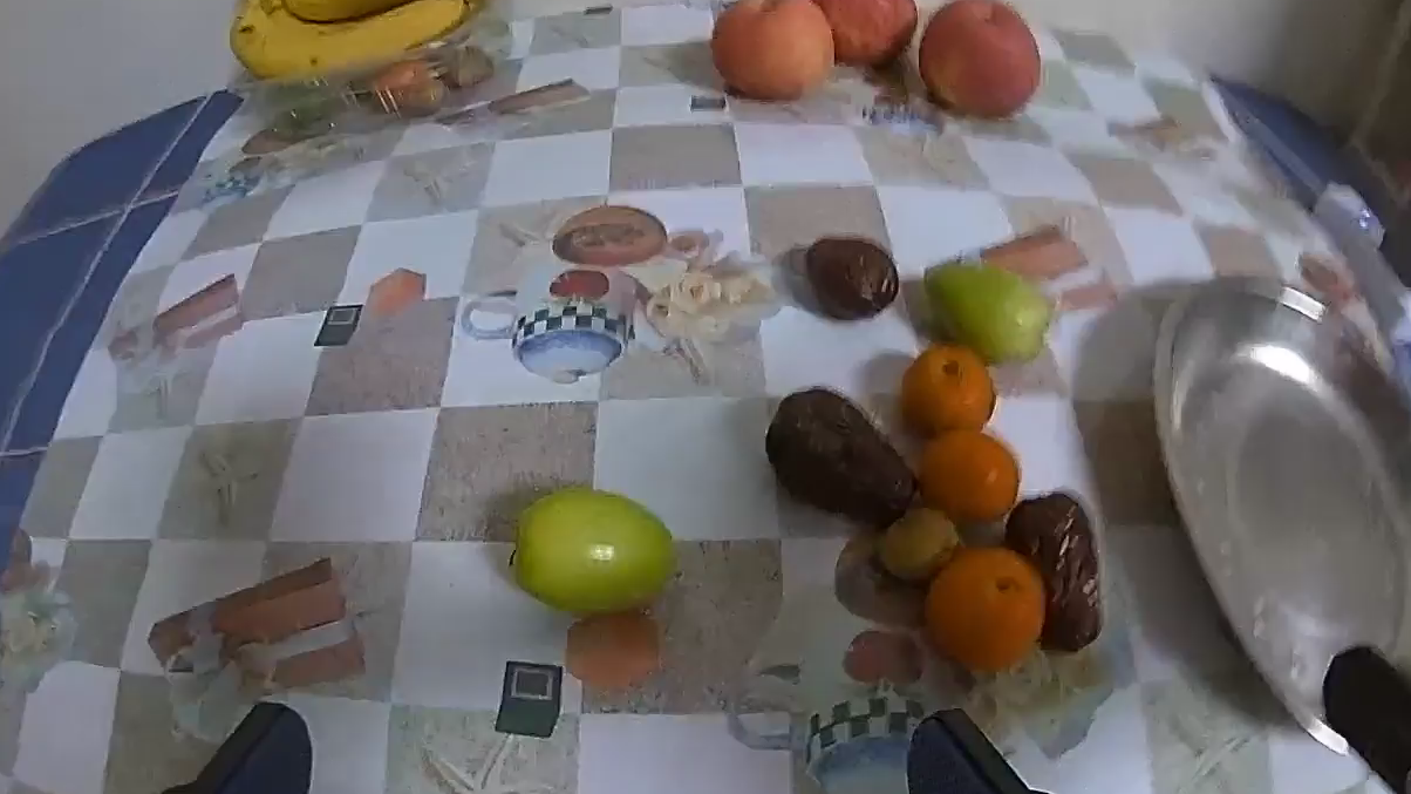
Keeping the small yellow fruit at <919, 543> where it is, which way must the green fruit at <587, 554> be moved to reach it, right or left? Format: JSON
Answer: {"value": "right"}
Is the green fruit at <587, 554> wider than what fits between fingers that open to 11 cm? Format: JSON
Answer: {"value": false}
